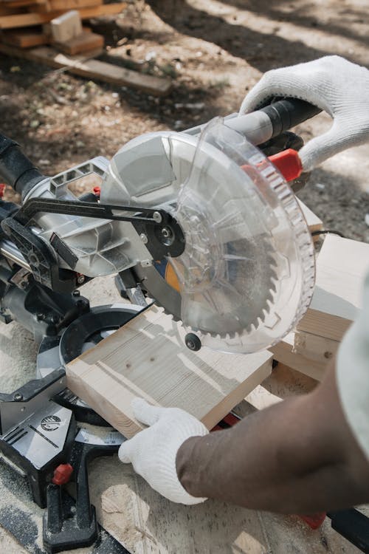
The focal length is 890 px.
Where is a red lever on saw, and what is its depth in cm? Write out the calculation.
Location: (288, 163)
Edge pixels: (277, 153), (299, 175)
Apparent span = √((299 - 277)² + (175 - 153)²) = 31 px
Real span ≈ 3.8 cm
Distance from the camera = focal length · real span / apparent span = 890 · 3.8 / 31 = 109.1 cm
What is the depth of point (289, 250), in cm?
98.8
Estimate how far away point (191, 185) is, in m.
1.032
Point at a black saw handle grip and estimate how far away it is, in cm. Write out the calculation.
Location: (288, 114)
Edge pixels: (269, 118), (319, 108)
Apparent span = √((319 - 269)² + (118 - 108)²) = 51 px
Real span ≈ 6.6 cm
Distance from the camera = focal length · real span / apparent span = 890 · 6.6 / 51 = 115.2 cm
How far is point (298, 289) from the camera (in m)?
1.007
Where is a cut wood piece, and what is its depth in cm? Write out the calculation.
Location: (161, 374)
Edge pixels: (66, 371), (267, 375)
Apparent span = √((267 - 66)² + (375 - 371)²) = 201 px
Real span ≈ 28.3 cm
Distance from the camera = focal length · real span / apparent span = 890 · 28.3 / 201 = 125.3 cm
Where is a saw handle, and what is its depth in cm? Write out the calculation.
Location: (272, 120)
Edge pixels: (230, 128), (318, 108)
Apparent span = √((318 - 230)² + (128 - 108)²) = 90 px
Real span ≈ 11.4 cm
Distance from the camera = focal length · real span / apparent span = 890 · 11.4 / 90 = 112.7 cm
